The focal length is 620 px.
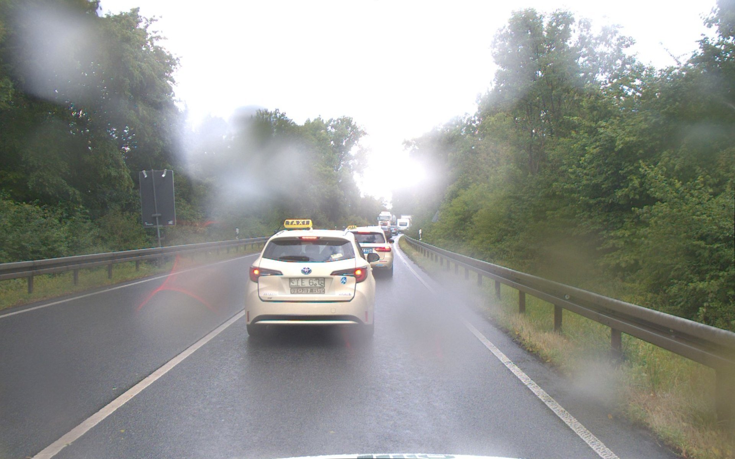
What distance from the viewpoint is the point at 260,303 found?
25.0 feet

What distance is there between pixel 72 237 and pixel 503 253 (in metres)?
15.6

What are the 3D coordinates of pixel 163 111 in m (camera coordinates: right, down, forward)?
(-8.77, -4.57, 25.84)

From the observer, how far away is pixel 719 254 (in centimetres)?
1048

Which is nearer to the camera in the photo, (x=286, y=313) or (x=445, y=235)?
(x=286, y=313)

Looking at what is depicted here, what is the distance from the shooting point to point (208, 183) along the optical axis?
143 feet

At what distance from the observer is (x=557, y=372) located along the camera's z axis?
7.03m

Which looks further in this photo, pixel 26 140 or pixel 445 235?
pixel 445 235

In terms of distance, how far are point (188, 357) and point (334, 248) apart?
239 centimetres

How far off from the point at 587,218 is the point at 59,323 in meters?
13.0

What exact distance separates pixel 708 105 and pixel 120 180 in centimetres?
1888

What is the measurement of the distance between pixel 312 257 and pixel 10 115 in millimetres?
16246

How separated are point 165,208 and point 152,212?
1.61ft

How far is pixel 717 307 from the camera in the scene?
392 inches

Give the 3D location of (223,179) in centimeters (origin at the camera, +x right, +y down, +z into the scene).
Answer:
(-1127, -332, 4654)

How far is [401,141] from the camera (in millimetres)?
60855

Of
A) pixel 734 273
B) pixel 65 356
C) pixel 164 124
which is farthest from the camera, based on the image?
pixel 164 124

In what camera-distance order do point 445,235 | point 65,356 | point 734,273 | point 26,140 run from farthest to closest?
point 445,235 > point 26,140 > point 734,273 > point 65,356

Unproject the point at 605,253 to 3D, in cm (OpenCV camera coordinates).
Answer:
(617, 70, 1643)

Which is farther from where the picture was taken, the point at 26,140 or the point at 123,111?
the point at 123,111

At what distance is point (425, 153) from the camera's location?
59786 mm

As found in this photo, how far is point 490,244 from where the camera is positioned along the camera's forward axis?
86.7 feet

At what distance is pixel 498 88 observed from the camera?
22.4 meters
